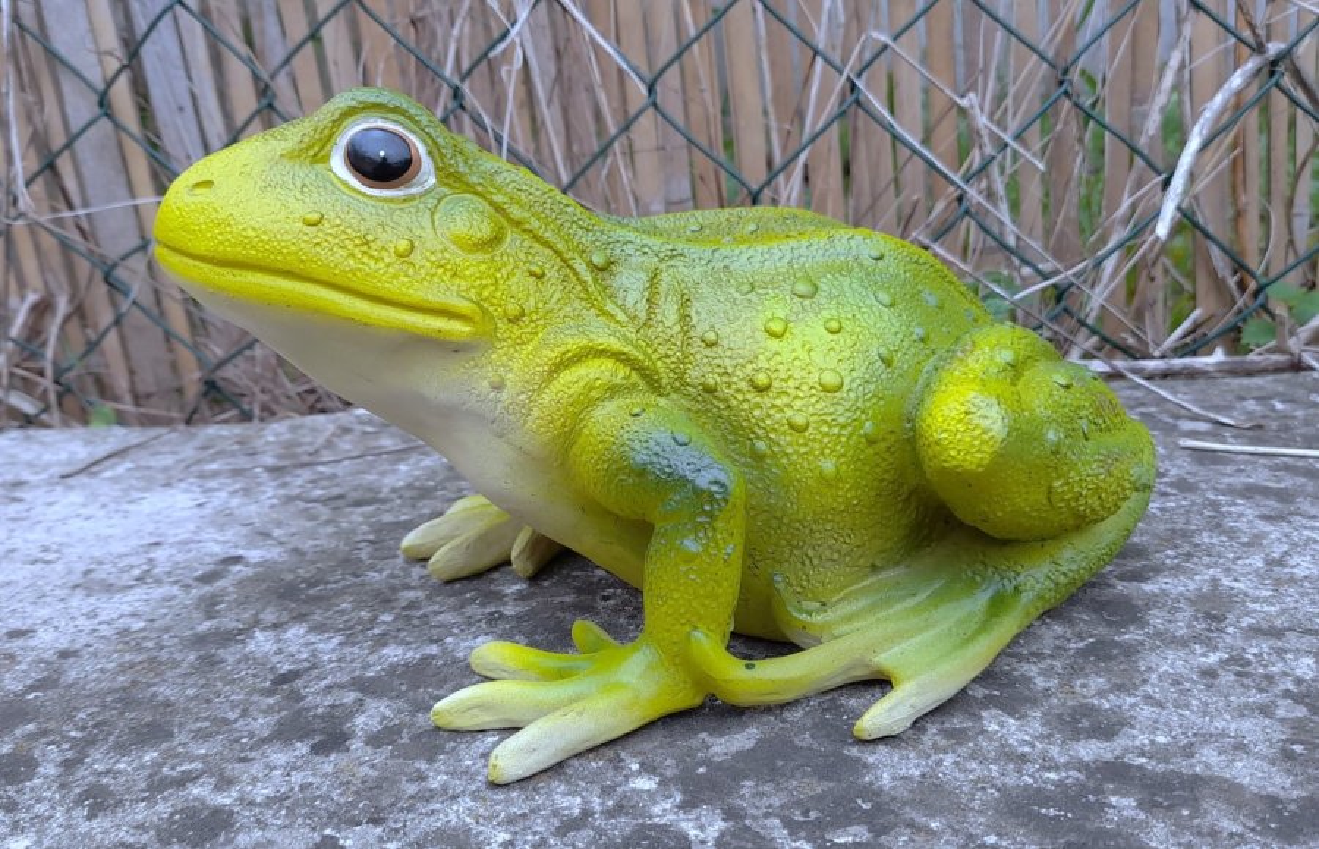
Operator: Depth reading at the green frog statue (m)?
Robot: From where the picture was taken, the green frog statue is about 0.519 metres away.
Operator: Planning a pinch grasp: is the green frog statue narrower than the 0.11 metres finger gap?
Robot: No.
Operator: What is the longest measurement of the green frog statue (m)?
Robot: In real life, the green frog statue is about 0.300 metres long.
